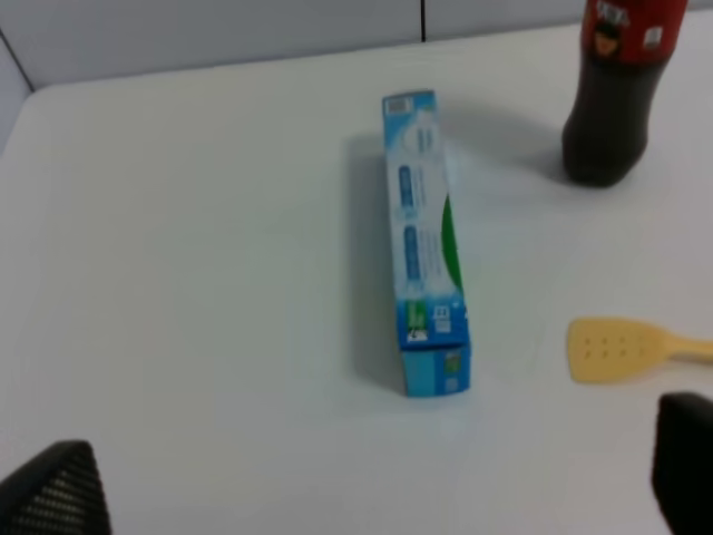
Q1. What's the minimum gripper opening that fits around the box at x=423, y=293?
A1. About 1.7 in.

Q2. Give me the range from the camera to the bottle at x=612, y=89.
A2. 18.6 in or so.

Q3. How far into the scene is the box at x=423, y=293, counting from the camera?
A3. 16.5 in, roughly.

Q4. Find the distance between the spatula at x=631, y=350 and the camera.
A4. 17.8 in or so.

